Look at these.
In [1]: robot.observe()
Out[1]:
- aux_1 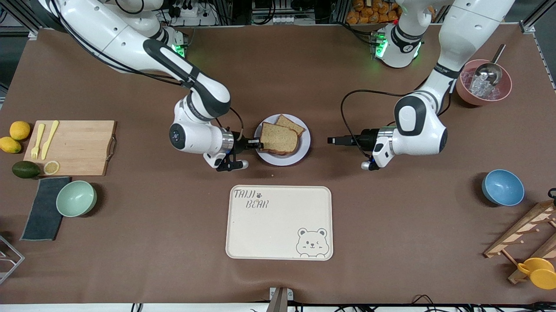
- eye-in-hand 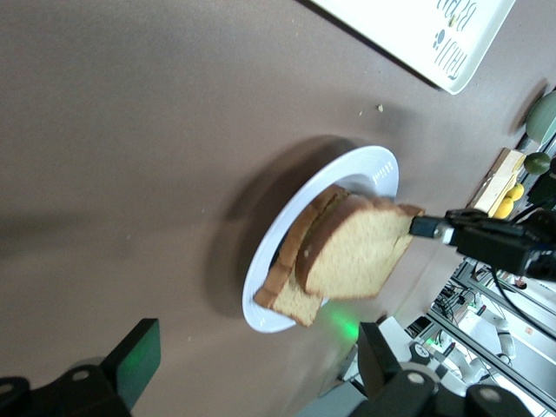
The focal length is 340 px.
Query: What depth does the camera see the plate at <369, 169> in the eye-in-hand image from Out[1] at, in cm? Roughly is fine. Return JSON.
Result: {"estimate_cm": 32}
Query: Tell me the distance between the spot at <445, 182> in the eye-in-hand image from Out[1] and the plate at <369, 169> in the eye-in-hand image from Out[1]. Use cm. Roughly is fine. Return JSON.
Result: {"estimate_cm": 38}
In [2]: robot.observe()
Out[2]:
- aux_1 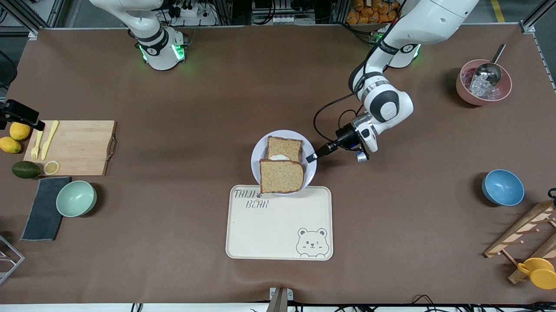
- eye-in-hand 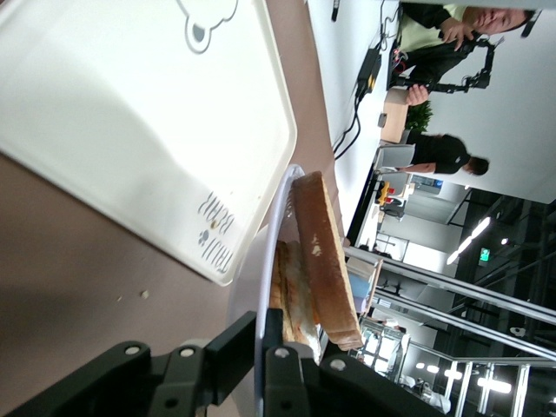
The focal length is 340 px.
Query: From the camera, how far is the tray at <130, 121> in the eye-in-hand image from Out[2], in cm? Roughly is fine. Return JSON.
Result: {"estimate_cm": 25}
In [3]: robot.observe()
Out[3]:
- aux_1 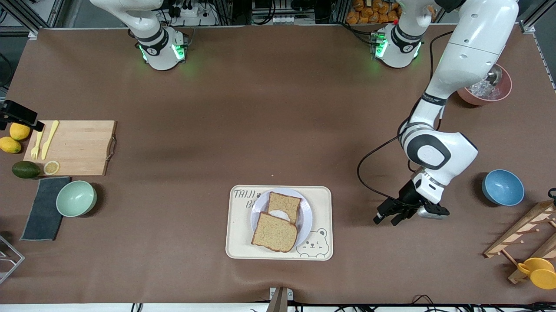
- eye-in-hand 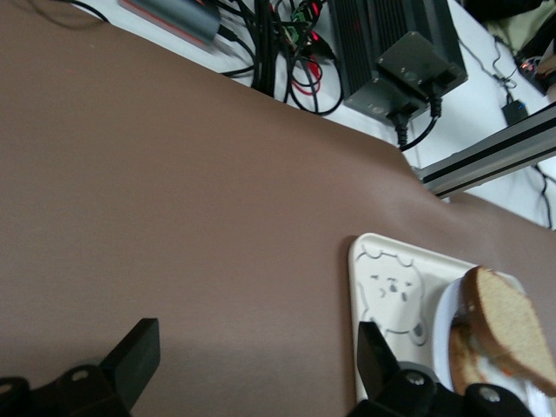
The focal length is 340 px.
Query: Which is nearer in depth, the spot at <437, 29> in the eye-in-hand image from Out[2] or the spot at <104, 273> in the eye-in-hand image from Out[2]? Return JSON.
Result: {"estimate": "spot at <104, 273> in the eye-in-hand image from Out[2]"}
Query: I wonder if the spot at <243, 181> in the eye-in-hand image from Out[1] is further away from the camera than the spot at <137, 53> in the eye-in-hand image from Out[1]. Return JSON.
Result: {"estimate": true}
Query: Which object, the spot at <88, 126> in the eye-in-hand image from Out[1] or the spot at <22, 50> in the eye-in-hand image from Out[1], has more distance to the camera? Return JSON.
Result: {"estimate": "spot at <88, 126> in the eye-in-hand image from Out[1]"}
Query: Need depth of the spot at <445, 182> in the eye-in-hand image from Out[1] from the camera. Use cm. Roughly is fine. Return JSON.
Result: {"estimate_cm": 63}
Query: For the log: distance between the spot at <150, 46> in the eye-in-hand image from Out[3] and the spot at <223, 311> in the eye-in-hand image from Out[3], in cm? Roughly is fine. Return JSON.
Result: {"estimate_cm": 24}
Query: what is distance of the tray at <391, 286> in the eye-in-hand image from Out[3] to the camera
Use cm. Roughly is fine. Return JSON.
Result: {"estimate_cm": 37}
